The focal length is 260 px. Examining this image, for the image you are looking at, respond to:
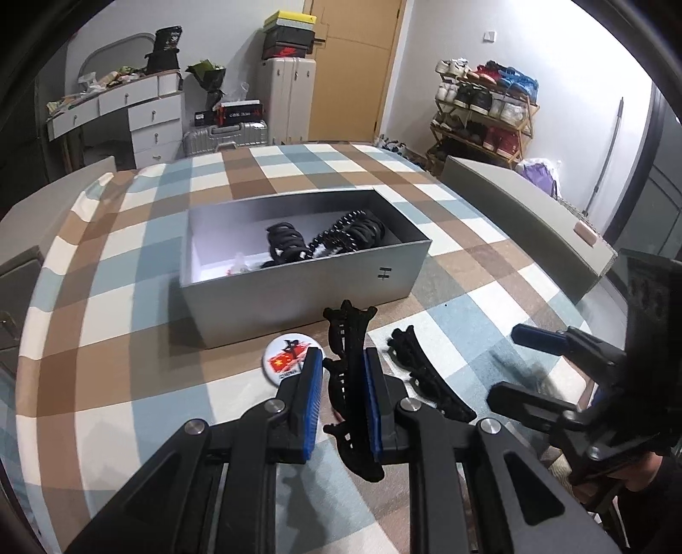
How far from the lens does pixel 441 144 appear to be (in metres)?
1.549

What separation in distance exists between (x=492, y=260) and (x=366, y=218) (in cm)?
19.6

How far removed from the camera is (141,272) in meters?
0.211

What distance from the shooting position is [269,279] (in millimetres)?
152

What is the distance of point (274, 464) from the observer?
0.197ft

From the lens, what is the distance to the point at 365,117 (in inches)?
81.66

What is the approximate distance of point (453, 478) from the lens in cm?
4.7

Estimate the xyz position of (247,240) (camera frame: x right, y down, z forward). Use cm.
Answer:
(-8.9, -4.8, 23.1)

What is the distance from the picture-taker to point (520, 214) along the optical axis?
39.7 cm

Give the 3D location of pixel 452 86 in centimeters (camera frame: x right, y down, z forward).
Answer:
(68.7, -127.8, 115.3)

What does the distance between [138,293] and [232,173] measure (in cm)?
28.8

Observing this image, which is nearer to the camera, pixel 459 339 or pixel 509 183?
pixel 459 339

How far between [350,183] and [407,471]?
40.2 cm

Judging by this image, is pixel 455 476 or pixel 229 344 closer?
pixel 455 476

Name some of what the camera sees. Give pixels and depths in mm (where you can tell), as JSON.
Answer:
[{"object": "black hair clip", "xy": [351, 384], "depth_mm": 111}, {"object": "checked tablecloth", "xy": [128, 362], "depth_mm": 147}, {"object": "grey box", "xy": [299, 286], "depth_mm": 168}, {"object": "bead bracelet", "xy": [341, 232]}]

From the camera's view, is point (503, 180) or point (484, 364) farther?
point (503, 180)

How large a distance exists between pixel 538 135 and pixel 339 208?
1611 mm

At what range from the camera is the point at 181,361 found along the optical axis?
0.527 feet
